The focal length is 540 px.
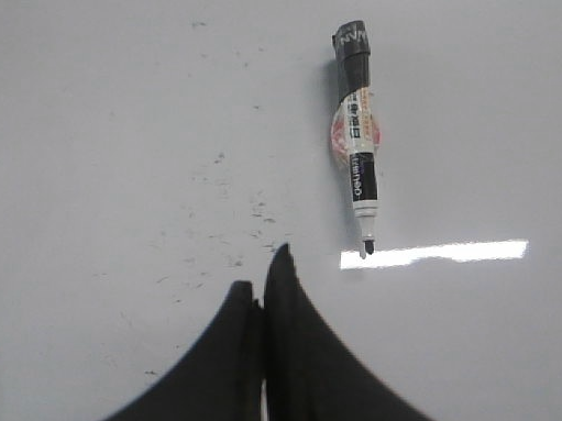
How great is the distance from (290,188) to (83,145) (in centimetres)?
13.6

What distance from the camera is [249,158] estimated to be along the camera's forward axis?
0.338 metres

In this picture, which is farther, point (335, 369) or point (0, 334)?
point (0, 334)

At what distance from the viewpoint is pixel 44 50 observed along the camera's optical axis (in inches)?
13.92

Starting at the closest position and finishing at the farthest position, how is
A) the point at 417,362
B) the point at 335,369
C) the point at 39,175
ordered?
the point at 335,369 → the point at 417,362 → the point at 39,175

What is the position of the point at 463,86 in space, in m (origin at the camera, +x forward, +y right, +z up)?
(0.339, 0.114, 0.078)

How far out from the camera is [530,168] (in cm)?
33.1

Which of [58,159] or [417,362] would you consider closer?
[417,362]

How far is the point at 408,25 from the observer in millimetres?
346

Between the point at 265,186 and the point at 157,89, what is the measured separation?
0.095m

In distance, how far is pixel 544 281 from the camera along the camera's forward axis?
0.321 metres

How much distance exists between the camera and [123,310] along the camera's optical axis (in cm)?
32.7

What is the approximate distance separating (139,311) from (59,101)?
146 millimetres

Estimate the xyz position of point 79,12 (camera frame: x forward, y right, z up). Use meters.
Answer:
(0.356, -0.134, 0.132)

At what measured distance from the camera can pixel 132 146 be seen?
1.121 ft

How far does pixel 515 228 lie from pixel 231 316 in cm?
26.5

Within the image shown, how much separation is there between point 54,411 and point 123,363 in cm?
4.9

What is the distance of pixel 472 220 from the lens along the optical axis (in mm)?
328

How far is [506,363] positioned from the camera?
1.036ft

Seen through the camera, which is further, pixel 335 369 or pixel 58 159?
pixel 58 159

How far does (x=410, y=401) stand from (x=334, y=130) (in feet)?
0.536

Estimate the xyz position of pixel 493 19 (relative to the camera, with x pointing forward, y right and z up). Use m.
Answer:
(0.344, 0.134, 0.121)

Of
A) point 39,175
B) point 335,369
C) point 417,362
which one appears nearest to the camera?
point 335,369
